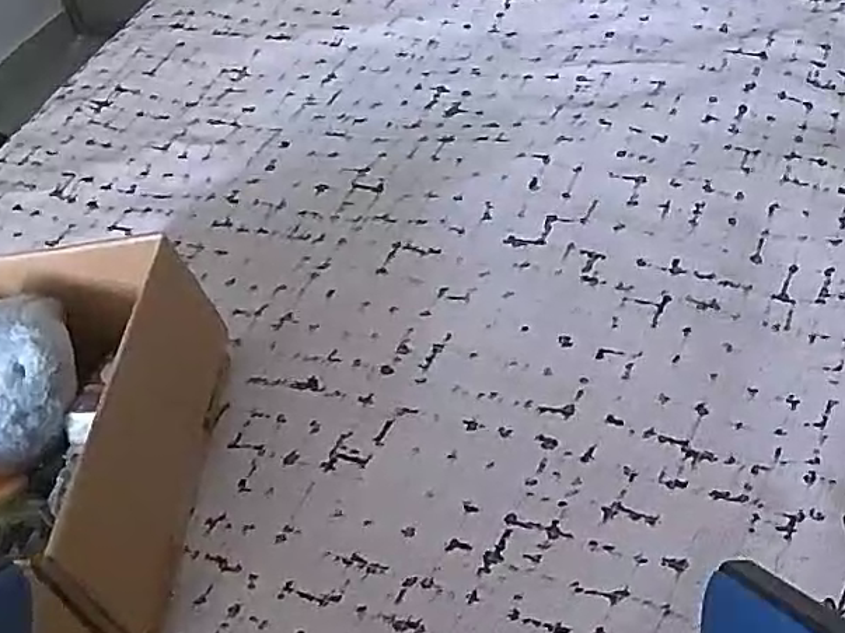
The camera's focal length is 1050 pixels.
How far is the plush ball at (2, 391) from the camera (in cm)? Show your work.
True size ≈ 9.1 cm
Endpoints: (2, 300), (2, 474)
Size in pixels = 474 - 300 = 174 px
Depth = focal length · true size / size in pixels = 1050 · 9.1 / 174 = 54.9 cm
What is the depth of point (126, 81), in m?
0.850
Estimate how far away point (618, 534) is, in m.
0.437
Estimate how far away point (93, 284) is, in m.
0.551
